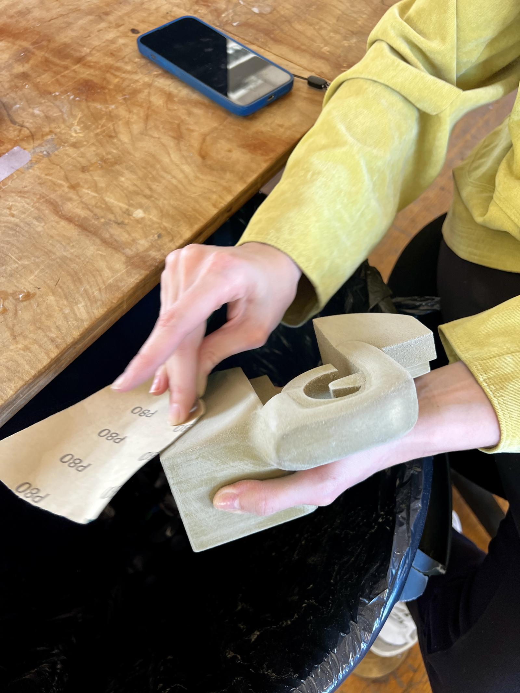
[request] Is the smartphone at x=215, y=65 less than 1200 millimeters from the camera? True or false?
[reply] True
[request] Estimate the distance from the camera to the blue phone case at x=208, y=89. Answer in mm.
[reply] 534 millimeters or so.
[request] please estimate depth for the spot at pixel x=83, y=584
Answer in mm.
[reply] Depth: 569 millimeters.
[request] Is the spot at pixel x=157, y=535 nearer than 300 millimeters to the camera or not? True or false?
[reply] False
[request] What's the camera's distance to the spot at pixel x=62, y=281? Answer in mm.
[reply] 448 millimeters or so.
